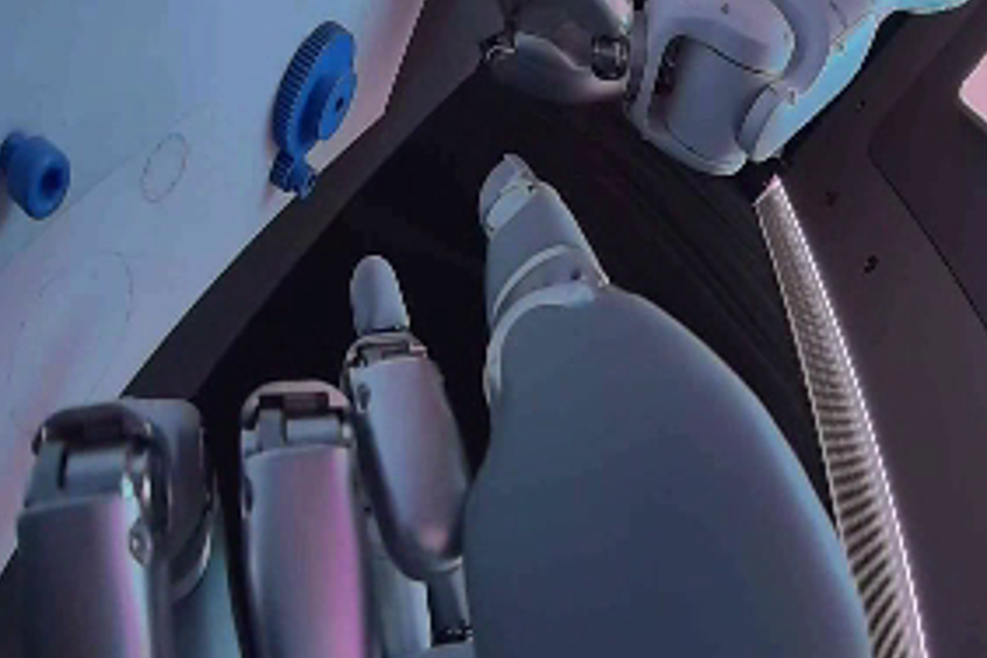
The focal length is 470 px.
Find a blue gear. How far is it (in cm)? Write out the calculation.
Position in the image: (316, 92)
Opposite edges: (274, 181), (345, 33)
Size in pixels = sqrt((345 - 274)^2 + (181 - 33)^2) = 164 px
Actual size: about 7.4 cm
Depth = focal length * actual size / size in pixels = 470 * 7.4 / 164 = 21.2 cm
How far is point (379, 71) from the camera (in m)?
0.31
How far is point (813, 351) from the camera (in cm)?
187.0
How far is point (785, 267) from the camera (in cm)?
217.8
